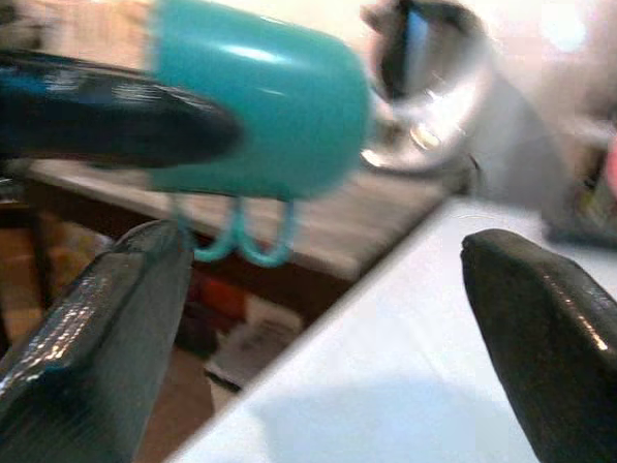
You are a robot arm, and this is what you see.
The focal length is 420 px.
How far back from the lens is the surface at 361,370 in cm? Answer in a sentence.
Answer: The distance from the camera to the surface at 361,370 is 24.5 cm.
How far away does the surface at 415,386 sit from the point where this was shot in cm? Answer in a sentence.
Answer: By my estimate, the surface at 415,386 is 23.3 cm from the camera.
Between the mug at pixel 259,111 and the surface at 0,73, which is further from where the shot was taken? Answer in a sentence.
Answer: Of the two, the surface at 0,73 and the mug at pixel 259,111, the farther is the mug at pixel 259,111.
At what distance from the camera does the surface at 327,134 appear in cm? Answer in a sentence.
Answer: The camera is separated from the surface at 327,134 by 16.6 cm.
